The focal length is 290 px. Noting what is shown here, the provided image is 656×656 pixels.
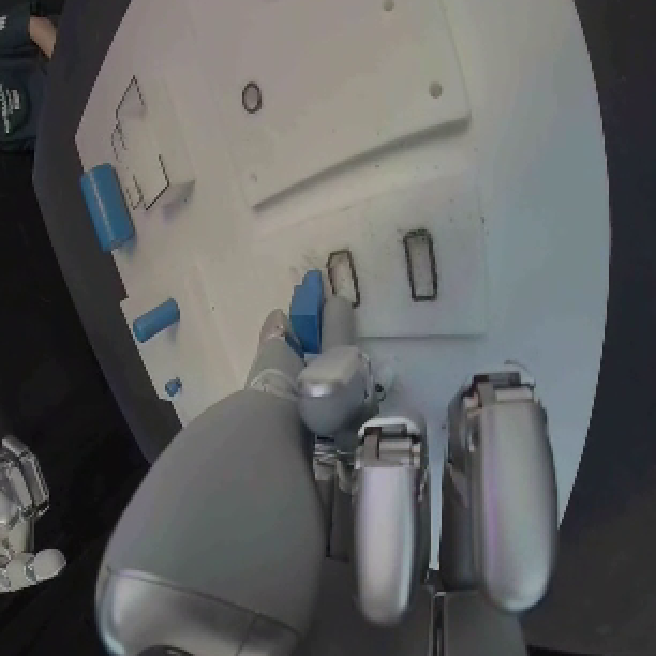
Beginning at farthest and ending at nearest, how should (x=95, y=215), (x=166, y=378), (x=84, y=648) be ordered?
(x=84, y=648), (x=166, y=378), (x=95, y=215)

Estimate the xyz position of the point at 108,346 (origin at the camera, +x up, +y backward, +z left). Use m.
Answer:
(-0.012, -0.393, 0.358)

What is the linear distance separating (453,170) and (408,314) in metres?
0.053

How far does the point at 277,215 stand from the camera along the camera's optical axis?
0.503 feet

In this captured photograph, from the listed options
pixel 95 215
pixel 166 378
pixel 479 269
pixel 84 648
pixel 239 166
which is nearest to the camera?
pixel 479 269

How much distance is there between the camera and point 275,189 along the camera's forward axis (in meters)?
0.142

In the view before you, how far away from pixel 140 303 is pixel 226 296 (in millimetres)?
115

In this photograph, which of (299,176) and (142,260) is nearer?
(299,176)

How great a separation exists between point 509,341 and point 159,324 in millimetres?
220

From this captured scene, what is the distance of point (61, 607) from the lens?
0.429 m

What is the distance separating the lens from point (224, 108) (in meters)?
0.138

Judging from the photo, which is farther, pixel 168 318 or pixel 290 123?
pixel 168 318

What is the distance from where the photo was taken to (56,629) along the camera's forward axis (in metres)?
0.375

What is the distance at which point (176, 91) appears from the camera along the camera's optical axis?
15.4 centimetres

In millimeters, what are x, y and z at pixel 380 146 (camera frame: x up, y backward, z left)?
(59, -113, -23)

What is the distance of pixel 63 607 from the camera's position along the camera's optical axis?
432 mm

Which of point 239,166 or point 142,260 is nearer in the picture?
point 239,166

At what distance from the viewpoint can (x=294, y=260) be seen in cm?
15.2

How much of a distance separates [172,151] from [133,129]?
4.0cm

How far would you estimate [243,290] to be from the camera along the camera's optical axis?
0.600ft

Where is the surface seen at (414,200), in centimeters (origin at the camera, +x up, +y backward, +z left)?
(4.2, -11.5, -3.6)

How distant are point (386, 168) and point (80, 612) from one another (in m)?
0.998

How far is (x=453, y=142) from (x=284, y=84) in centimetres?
7.6
